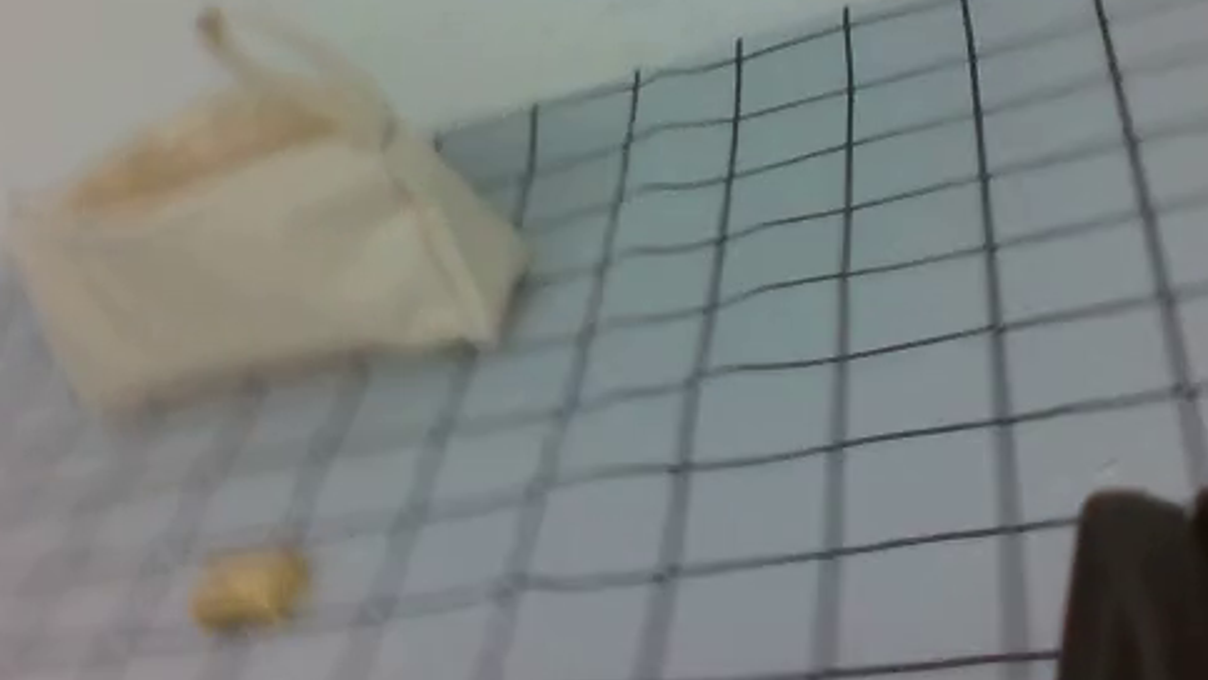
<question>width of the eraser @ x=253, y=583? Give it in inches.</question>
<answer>1.6 inches</answer>
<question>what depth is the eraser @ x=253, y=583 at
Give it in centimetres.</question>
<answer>50.0 centimetres</answer>
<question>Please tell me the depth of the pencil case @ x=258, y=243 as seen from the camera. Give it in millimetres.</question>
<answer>541 millimetres</answer>
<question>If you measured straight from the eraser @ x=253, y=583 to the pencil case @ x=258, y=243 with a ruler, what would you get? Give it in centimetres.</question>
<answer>11.8 centimetres</answer>
